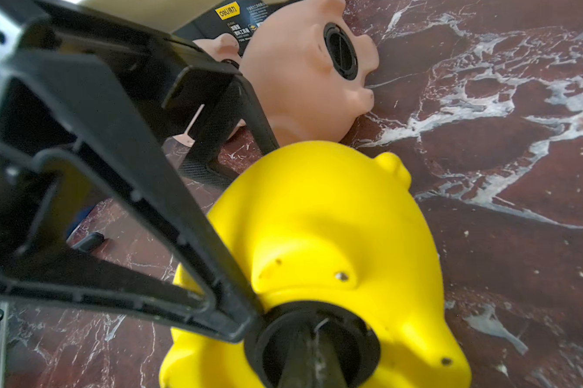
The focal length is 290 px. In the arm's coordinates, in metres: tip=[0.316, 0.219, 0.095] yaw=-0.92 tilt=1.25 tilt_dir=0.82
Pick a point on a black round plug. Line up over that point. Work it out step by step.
Black round plug: at (355, 341)
Spot straight below the gripper: (311, 343)
Error right in the image ≈ 0.016 m
Error up in the image ≈ -0.002 m
Image right, in the arm's axes = (cos(yaw), sin(yaw)) = (cos(-0.92), sin(-0.92)) = (0.606, -0.796)
Image up, in the arm's axes = (-sin(yaw), cos(yaw)) = (0.796, 0.606)
Move = error right × image right + error up × image up = 0.016 × (0.606, -0.796) + (-0.002) × (0.796, 0.606) = (0.008, -0.014) m
Target = tip + move = (0.316, 0.219) + (0.008, -0.014) = (0.324, 0.205) m
Distance to move = √(0.008² + (-0.014)²) = 0.016 m
Already lined up (within 0.02 m)? 0.016 < 0.02, so yes
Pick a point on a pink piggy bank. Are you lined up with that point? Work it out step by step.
Pink piggy bank: at (306, 100)
Spot straight below the gripper: (311, 343)
Error right in the image ≈ -0.011 m
Error up in the image ≈ 0.149 m
Image right, in the arm's axes = (cos(yaw), sin(yaw)) = (cos(-0.92), sin(-0.92)) = (0.606, -0.796)
Image up, in the arm's axes = (-sin(yaw), cos(yaw)) = (0.796, 0.606)
Move = error right × image right + error up × image up = -0.011 × (0.606, -0.796) + 0.149 × (0.796, 0.606) = (0.112, 0.099) m
Target = tip + move = (0.316, 0.219) + (0.112, 0.099) = (0.428, 0.318) m
Distance to move = √(0.112² + 0.099²) = 0.149 m
Lined up (within 0.02 m)? 0.149 ≥ 0.02, so no
